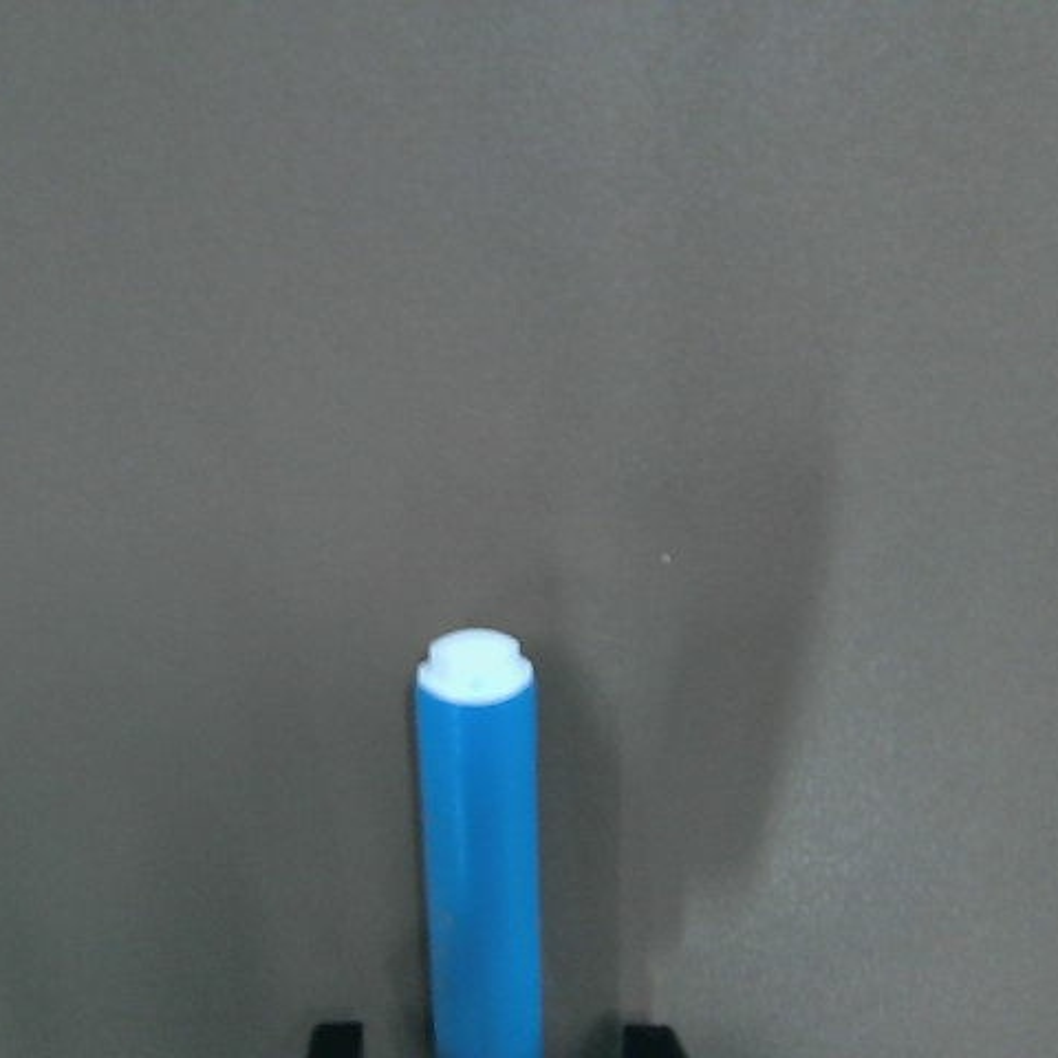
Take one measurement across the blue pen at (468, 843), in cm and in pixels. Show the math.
Real span ≈ 1.5 cm
Edge pixels: (425, 844), (537, 842)
Span in pixels = √((537 − 425)² + (844 − 842)²) = 112 px
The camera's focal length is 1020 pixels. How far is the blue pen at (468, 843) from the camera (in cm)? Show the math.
Depth = focal length × real span ÷ span in pixels = 1020 × 1.5 ÷ 112 = 13.7 cm
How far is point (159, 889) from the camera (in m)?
0.16
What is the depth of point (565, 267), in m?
0.13
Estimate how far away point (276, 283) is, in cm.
13.6
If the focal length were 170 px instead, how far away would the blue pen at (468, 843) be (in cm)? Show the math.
Depth = focal length × real span ÷ span in pixels = 170 × 1.5 ÷ 112 = 2.3 cm
